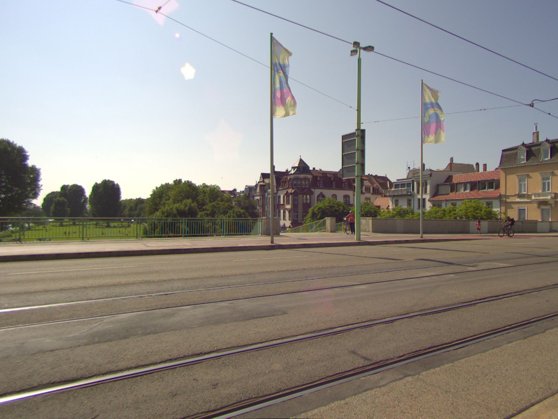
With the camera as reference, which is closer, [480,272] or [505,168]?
[480,272]

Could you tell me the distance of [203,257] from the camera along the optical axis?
37.7ft

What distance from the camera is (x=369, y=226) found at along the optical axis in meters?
26.1

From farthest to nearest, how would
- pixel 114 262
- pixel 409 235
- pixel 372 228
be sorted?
pixel 372 228 → pixel 409 235 → pixel 114 262

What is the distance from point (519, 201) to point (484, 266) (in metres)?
44.2

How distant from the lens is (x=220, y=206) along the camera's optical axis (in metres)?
66.9

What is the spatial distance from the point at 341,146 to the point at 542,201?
36.0 metres

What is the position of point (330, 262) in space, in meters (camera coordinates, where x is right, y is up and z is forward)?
(1.58, -1.54, 10.50)

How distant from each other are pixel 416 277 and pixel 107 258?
370 inches

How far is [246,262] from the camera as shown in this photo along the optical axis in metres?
10.2

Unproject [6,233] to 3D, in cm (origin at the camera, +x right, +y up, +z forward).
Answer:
(-1214, -103, 1551)

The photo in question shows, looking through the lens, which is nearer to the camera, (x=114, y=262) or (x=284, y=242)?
(x=114, y=262)

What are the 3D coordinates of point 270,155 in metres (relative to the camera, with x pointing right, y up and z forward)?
(-0.42, 2.55, 16.80)

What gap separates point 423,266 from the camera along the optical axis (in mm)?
9220

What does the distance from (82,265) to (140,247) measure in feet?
12.5

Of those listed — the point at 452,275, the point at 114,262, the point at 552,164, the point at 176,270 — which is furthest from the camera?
the point at 552,164

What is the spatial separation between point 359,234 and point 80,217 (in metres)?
15.7

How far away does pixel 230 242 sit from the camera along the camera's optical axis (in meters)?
15.6

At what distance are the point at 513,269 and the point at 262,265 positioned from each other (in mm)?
6620

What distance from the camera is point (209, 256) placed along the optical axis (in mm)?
11940

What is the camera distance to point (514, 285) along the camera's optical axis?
6.81 m

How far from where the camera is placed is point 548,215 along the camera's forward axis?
41.6 meters

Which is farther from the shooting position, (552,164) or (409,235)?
(552,164)
